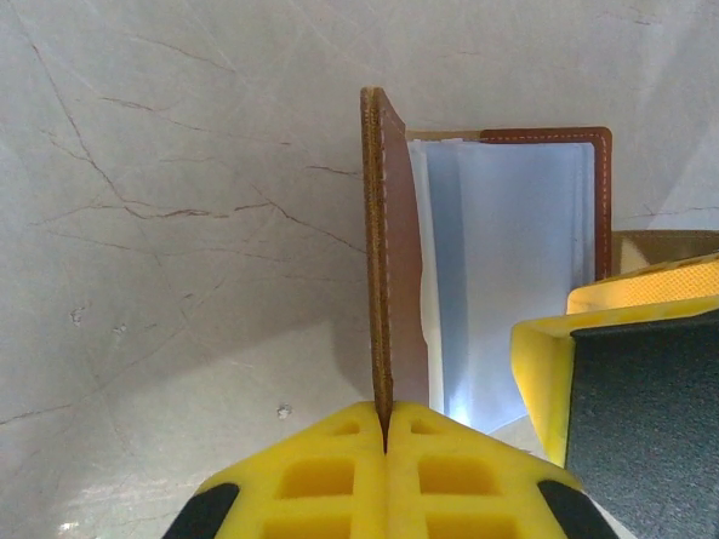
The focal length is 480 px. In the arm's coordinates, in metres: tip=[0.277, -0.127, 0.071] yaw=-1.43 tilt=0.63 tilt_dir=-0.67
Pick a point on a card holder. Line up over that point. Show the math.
Card holder: at (489, 222)
Where the gripper would land: (297, 365)
Error right in the picture: about 0.065 m
Error up in the picture: about 0.042 m
Picture right, in the arm's axes = (cos(yaw), sin(yaw)) = (cos(-1.43), sin(-1.43)) = (0.140, -0.990)
Picture up, in the arm's axes = (-sin(yaw), cos(yaw)) = (0.990, 0.140)
Move = error right * picture right + error up * picture up = 0.065 * (0.140, -0.990) + 0.042 * (0.990, 0.140) = (0.051, -0.058) m
Target = tip + move = (0.277, -0.127) + (0.051, -0.058) = (0.328, -0.185) m
Distance to move = sqrt(0.051^2 + (-0.058)^2) = 0.077 m
Lined up to begin with (within 0.02 m)? 0.077 >= 0.02, so no
